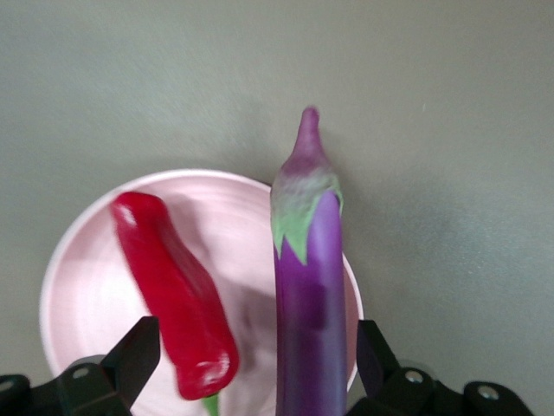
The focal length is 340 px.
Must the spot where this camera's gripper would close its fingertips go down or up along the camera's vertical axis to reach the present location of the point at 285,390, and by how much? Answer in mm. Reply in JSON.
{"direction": "down", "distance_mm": 28}

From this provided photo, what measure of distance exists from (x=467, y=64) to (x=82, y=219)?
24.8cm

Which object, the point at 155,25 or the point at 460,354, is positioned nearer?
the point at 155,25

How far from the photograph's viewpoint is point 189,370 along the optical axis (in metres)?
0.19

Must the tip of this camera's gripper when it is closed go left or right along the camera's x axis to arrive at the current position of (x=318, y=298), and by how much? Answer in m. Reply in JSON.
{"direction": "right", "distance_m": 0.028}

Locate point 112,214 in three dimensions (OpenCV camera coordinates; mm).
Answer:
(-82, 1, 165)

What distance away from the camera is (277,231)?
0.16m

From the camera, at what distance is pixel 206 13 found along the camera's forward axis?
0.20 meters

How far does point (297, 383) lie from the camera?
0.537ft

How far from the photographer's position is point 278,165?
0.21m

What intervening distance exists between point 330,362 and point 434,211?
0.391 ft

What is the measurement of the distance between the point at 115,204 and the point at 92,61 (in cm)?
10.5

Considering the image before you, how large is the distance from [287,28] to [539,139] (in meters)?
0.17

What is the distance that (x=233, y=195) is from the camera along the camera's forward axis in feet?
0.67

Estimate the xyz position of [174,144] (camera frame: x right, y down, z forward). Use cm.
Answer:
(-6.7, -4.3, 21.2)

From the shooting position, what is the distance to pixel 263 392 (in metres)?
0.23

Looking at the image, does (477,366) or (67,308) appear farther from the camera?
(477,366)

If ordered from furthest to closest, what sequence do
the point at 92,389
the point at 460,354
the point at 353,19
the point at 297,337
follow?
the point at 460,354 → the point at 353,19 → the point at 297,337 → the point at 92,389

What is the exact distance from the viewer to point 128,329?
22.8cm

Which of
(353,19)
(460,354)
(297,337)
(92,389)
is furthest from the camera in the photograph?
(460,354)

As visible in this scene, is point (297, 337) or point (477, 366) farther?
point (477, 366)

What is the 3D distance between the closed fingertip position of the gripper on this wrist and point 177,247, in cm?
6.5

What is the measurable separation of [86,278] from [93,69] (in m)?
0.13

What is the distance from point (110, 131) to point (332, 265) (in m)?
0.16

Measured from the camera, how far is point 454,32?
20.0 centimetres

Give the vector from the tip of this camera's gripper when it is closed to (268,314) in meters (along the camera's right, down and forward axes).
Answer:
(0.003, 0.006, 0.060)

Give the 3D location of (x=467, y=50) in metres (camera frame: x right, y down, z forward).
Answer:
(0.114, -0.097, 0.201)
